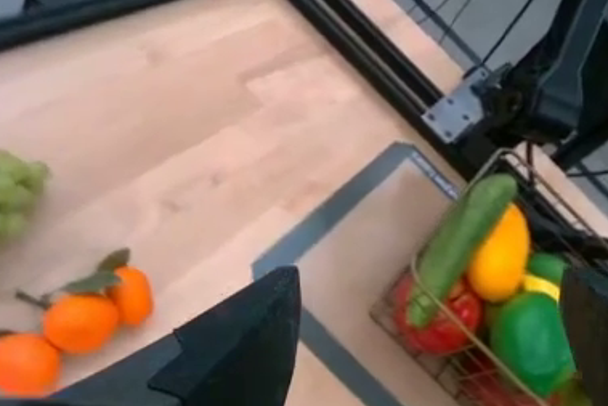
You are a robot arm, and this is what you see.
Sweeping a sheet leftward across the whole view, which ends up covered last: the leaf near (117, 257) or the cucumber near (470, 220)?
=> the leaf
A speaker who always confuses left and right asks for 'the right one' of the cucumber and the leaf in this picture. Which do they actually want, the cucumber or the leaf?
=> the leaf
